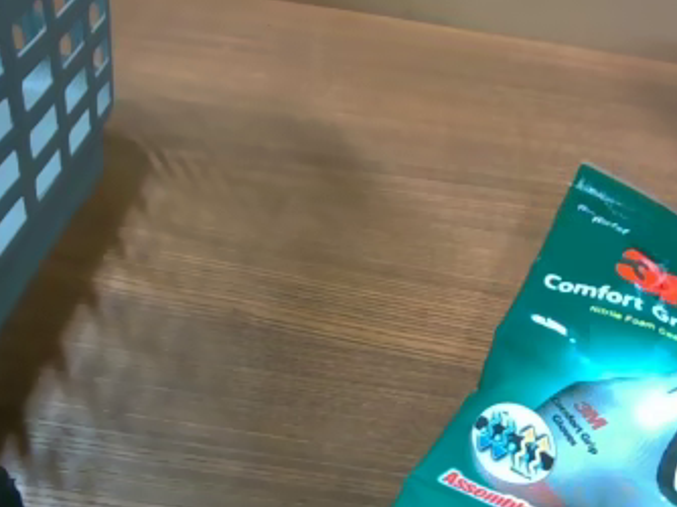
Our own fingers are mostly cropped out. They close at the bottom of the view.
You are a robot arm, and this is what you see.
In 3D, how far are the fingertips from the teal packet?
About 21.4 cm.
